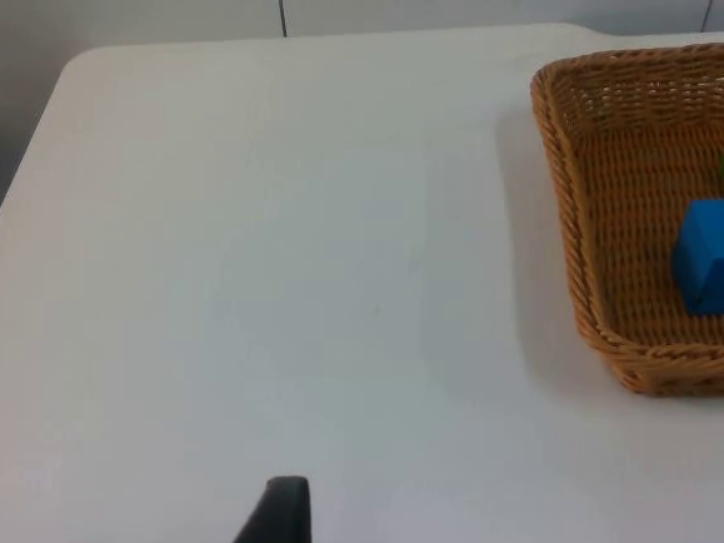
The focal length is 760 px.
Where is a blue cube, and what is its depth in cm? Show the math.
Position in the image: (697, 257)
Opposite edges: (697, 200), (697, 314)
Apparent size = 314 − 200 = 114 px
Physical size ≈ 6.9 cm
Depth = focal length × physical size ÷ apparent size = 760 × 6.9 ÷ 114 = 46.0 cm
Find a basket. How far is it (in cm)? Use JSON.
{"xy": [630, 119], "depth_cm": 60.2}
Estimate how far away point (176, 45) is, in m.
0.758
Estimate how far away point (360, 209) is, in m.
0.586
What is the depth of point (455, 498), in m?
0.428
